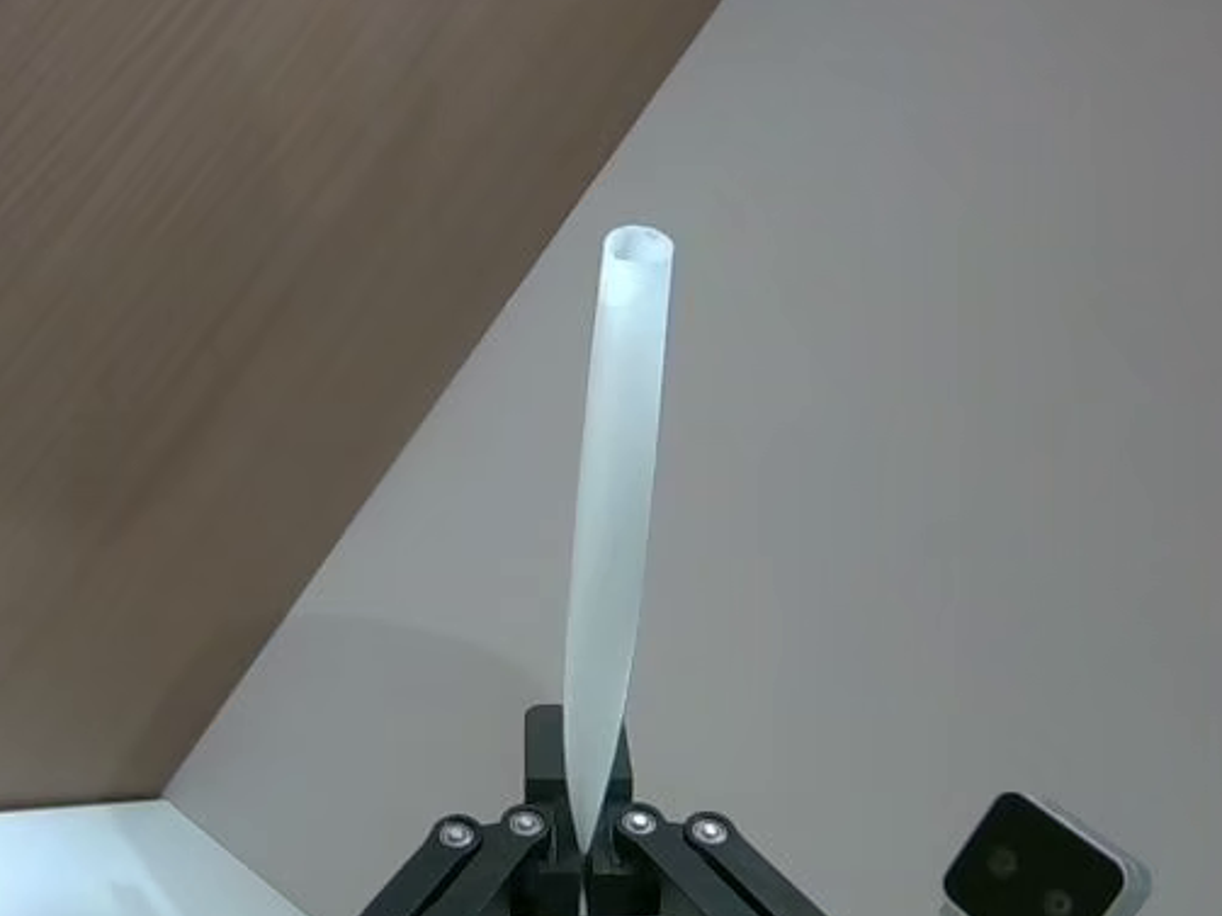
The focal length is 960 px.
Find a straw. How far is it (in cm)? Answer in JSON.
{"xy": [613, 545], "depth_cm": 15.8}
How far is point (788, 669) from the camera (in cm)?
69.9
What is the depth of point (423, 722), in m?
0.787
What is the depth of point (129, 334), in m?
0.482
